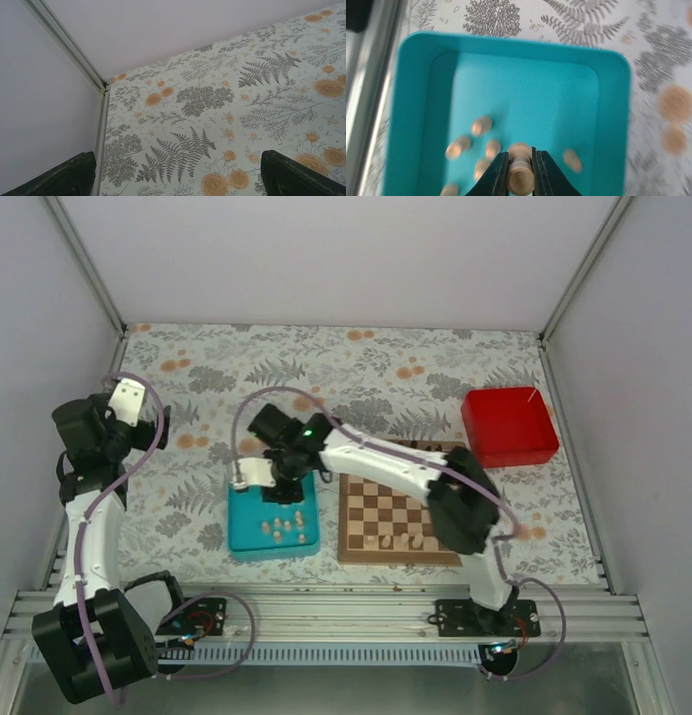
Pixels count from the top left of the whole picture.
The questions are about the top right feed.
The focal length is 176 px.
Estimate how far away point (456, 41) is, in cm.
15.0
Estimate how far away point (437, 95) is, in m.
0.186
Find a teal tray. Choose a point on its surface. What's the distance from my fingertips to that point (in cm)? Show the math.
Where the fingertips would meet: at (523, 161), depth ≈ 9.5 cm
Teal tray: at (509, 40), depth ≈ 13.5 cm
Forward = object depth - fingertip depth = 13.5 - 9.5 = 4.0 cm
Right of the fingertips ≈ -1.0 cm
Down from the fingertips ≈ -7.9 cm
Distance = √(forward² + right² + down²) = √(4.0² + (-1.0)² + (-7.9)²) = 8.9 cm
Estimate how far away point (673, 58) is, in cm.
19.8
